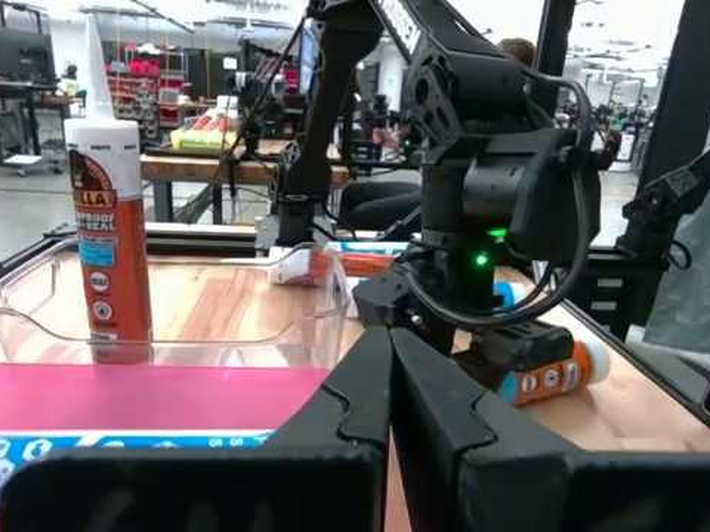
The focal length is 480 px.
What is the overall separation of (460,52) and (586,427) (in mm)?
329

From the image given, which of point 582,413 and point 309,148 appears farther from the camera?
point 309,148

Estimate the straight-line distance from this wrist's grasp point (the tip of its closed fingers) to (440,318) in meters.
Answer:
0.248

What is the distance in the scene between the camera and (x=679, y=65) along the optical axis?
2137 mm

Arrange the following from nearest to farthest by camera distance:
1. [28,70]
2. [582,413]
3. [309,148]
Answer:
[582,413] < [309,148] < [28,70]

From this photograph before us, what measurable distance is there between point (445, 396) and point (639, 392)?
0.501 m

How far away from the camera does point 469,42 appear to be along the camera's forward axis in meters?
0.364

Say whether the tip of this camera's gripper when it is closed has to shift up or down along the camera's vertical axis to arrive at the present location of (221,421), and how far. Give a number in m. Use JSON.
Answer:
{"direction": "down", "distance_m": 0.094}

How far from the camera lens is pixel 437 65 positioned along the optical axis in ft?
1.141

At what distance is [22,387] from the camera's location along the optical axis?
0.323 meters

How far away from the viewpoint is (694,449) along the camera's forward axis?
0.398m

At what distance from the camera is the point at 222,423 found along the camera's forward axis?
1.140 ft

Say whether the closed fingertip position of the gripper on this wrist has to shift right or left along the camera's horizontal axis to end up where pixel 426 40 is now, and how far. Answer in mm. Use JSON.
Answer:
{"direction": "right", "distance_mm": 45}

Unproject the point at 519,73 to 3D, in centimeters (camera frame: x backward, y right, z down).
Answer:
(-35.3, 12.1, -14.2)

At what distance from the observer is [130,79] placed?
487.4 centimetres

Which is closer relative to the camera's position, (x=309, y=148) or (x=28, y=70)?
(x=309, y=148)

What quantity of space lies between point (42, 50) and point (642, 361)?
19.990 feet

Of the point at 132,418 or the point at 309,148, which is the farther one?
the point at 309,148

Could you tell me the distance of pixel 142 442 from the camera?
283 millimetres

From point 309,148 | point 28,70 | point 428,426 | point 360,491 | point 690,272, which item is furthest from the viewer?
point 28,70

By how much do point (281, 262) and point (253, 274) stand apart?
0.242 feet

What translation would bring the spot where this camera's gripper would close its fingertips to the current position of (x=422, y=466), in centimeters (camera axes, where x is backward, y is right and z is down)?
(3.4, 0.1, 1.2)

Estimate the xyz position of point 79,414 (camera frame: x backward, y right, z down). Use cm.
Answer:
(-33.0, -19.3, 10.4)

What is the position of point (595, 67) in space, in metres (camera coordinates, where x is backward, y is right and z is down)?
(-4.512, 2.266, -1.876)

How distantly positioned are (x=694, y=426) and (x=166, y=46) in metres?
5.448

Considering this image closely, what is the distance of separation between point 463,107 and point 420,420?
11.85 inches

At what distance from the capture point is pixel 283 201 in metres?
0.726
